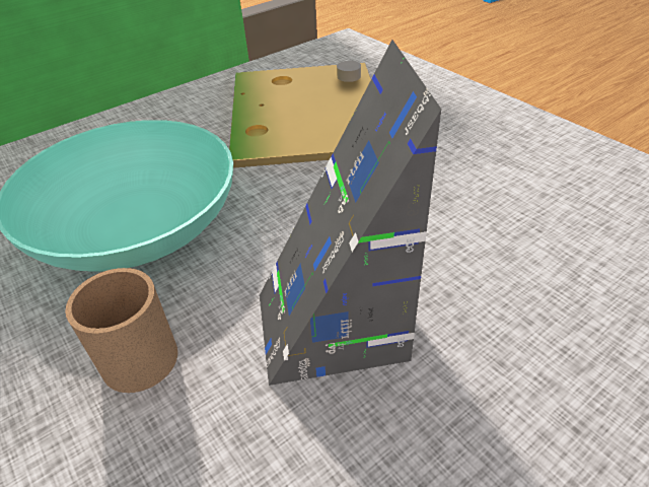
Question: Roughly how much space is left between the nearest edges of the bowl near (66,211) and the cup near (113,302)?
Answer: 3cm

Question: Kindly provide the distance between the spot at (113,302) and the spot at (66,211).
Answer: 16cm

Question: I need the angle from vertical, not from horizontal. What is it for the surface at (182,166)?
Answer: 52°

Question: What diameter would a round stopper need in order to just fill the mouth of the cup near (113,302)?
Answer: 4cm

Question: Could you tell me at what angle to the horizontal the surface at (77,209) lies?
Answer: 27°

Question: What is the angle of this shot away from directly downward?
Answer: 47°

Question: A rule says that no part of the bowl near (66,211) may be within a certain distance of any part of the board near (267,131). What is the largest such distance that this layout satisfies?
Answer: 3cm

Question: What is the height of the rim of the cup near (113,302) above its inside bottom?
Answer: 6cm

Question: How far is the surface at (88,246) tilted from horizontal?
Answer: 5°

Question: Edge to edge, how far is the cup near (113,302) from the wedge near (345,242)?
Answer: 6cm

